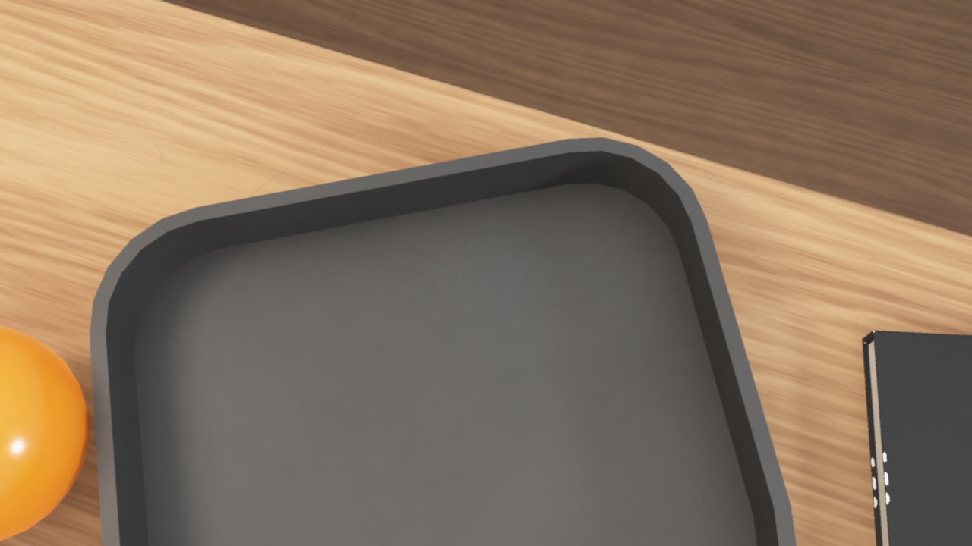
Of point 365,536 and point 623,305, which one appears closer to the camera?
point 365,536

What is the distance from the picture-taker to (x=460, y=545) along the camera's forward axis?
0.36 meters

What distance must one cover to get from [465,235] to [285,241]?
0.07 metres

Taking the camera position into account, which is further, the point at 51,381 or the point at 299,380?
the point at 299,380

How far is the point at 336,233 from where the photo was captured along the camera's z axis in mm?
403

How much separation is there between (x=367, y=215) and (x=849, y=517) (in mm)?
217

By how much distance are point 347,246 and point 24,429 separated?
137mm

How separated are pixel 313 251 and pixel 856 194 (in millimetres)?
1147

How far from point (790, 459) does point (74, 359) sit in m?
0.28

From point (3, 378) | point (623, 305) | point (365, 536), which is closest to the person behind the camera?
point (3, 378)

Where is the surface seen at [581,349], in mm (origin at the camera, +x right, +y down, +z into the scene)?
(37, 30, 385)

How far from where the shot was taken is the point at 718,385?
37.6 cm

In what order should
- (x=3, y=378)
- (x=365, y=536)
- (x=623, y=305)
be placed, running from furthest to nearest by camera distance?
(x=623, y=305)
(x=365, y=536)
(x=3, y=378)

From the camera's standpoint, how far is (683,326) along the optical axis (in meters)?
0.39

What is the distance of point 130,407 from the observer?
0.37 m

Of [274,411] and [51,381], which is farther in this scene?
[274,411]

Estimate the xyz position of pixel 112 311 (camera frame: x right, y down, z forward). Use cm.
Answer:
(-13.8, 1.4, 36.7)

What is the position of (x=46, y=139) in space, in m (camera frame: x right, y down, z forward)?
(-0.187, -0.057, 0.423)

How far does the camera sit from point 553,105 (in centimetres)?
143.8

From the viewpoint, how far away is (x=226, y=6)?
4.936 feet

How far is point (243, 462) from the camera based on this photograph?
0.37 m

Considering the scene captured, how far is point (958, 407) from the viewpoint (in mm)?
364

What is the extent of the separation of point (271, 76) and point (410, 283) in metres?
0.12
